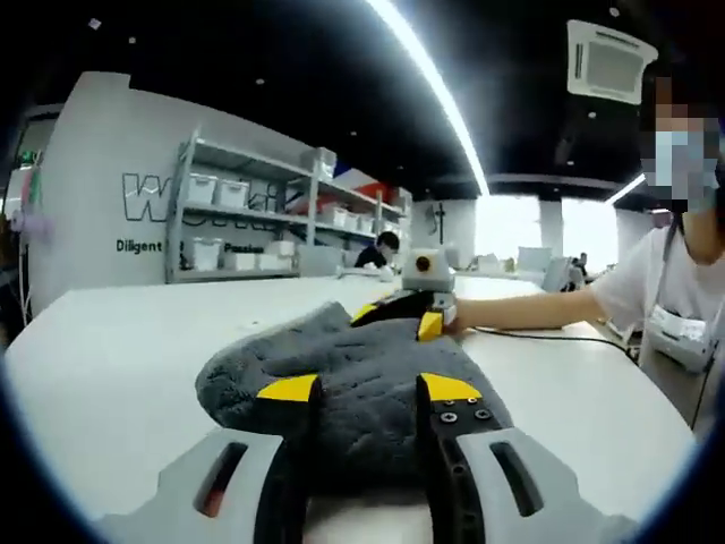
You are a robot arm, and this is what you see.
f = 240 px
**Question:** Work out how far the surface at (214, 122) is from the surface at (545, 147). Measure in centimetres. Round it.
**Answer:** Approx. 502 centimetres

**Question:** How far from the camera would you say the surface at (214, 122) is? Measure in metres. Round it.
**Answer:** Approx. 2.03 metres

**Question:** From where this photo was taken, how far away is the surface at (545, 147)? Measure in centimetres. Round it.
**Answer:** Approx. 290 centimetres

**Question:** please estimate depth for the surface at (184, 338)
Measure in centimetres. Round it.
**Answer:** Approx. 26 centimetres

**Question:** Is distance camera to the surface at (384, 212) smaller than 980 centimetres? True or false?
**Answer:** True

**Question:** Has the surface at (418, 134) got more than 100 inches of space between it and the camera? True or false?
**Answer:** True

